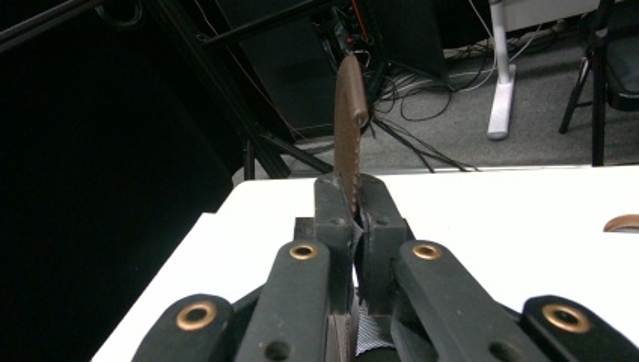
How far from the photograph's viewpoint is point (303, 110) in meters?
1.612

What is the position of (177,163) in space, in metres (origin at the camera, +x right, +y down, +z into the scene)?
(-0.570, -0.072, 1.318)

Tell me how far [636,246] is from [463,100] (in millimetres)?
1427

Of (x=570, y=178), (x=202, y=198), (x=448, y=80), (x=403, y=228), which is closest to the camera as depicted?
(x=403, y=228)

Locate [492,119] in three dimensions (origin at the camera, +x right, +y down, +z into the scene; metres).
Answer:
(0.697, -0.246, 1.304)

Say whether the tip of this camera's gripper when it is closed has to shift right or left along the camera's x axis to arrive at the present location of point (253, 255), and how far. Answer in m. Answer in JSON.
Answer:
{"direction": "left", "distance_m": 0.092}

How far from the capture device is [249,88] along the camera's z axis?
4.652 ft

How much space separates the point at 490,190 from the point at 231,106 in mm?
1171

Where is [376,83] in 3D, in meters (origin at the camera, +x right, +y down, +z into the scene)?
(0.321, -0.542, 1.813)

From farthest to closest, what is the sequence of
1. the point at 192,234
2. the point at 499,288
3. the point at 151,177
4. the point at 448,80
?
the point at 448,80 → the point at 151,177 → the point at 192,234 → the point at 499,288

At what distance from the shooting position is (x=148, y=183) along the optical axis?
47.59 inches

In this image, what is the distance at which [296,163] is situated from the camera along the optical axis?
1.791 meters

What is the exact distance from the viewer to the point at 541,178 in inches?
13.62

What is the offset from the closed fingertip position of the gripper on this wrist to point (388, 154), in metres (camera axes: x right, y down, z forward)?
(0.311, -0.131, 1.387)

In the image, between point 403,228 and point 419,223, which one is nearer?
point 403,228

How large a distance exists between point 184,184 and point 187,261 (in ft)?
3.125

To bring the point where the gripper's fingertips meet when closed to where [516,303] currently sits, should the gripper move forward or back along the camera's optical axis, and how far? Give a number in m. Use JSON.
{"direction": "forward", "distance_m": 0.140}

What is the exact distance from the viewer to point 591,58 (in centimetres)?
70.1

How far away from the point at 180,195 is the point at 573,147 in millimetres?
1454

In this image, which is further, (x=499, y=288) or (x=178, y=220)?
(x=178, y=220)

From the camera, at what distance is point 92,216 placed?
41.14 inches

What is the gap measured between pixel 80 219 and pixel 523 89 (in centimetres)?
175.6

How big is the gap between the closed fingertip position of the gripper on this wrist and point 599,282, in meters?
0.243

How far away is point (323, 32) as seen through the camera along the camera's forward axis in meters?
1.624

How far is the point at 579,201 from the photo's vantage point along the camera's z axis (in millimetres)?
311

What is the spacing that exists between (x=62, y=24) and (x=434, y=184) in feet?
3.833

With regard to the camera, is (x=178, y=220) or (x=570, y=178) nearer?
(x=570, y=178)
